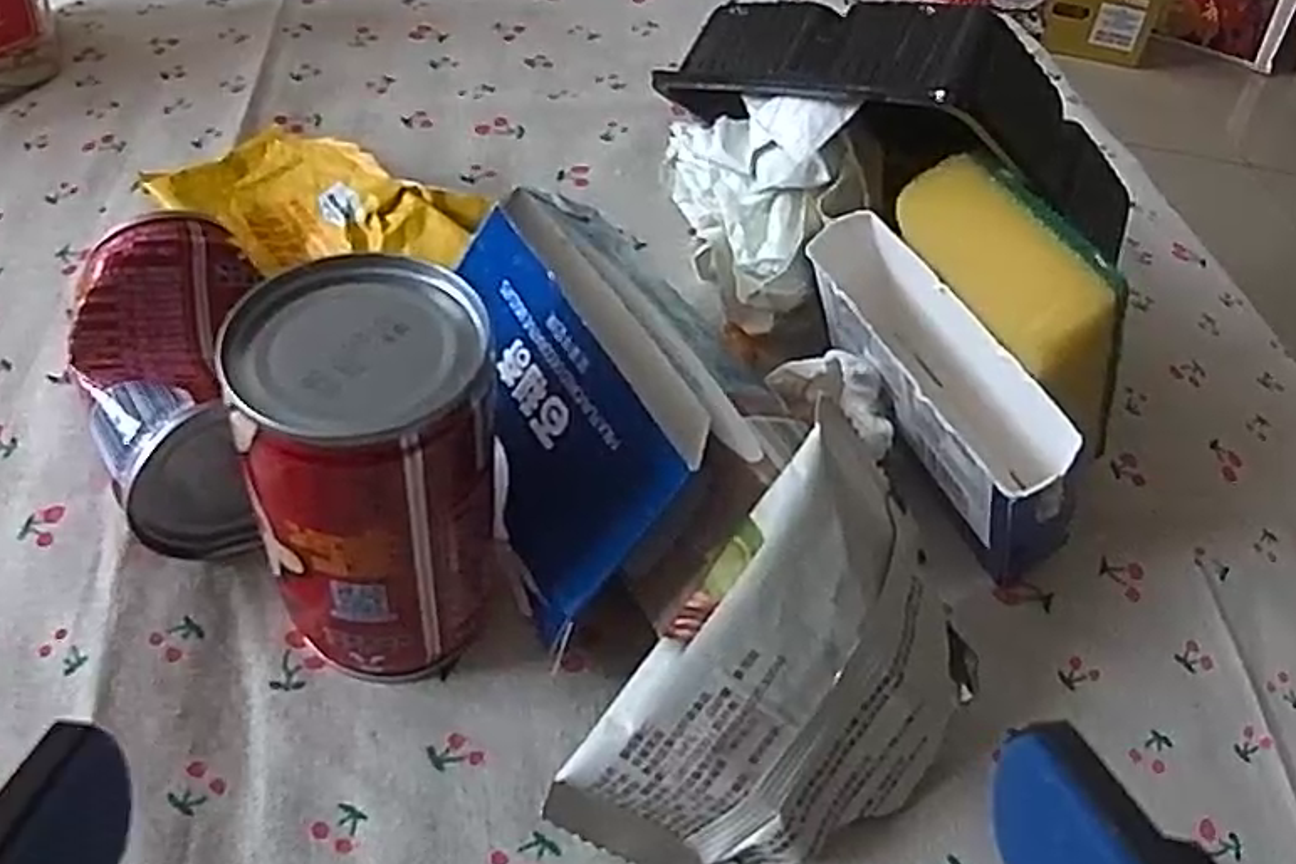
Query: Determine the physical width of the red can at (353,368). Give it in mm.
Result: approx. 47 millimeters
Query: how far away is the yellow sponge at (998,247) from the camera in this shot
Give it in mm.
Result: approx. 227 millimeters
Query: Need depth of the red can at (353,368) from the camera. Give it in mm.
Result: approx. 185 millimeters
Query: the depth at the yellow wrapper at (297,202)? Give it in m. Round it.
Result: approx. 0.33 meters
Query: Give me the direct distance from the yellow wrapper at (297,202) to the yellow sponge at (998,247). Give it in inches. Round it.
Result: approx. 9 inches
